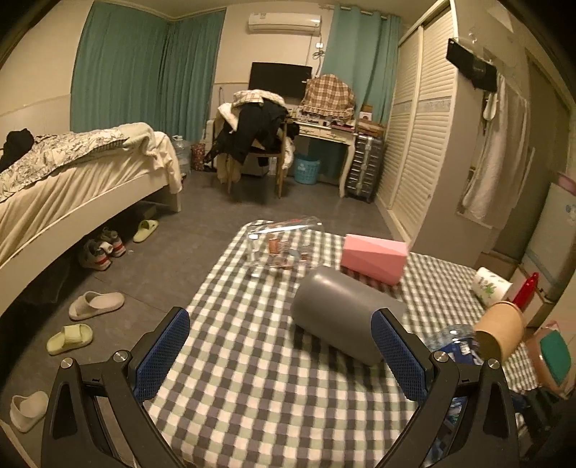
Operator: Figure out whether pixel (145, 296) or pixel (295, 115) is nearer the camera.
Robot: pixel (145, 296)
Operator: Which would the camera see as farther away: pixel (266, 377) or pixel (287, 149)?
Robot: pixel (287, 149)
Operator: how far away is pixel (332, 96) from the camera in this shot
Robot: 2.02m
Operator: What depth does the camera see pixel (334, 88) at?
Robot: 1.98m
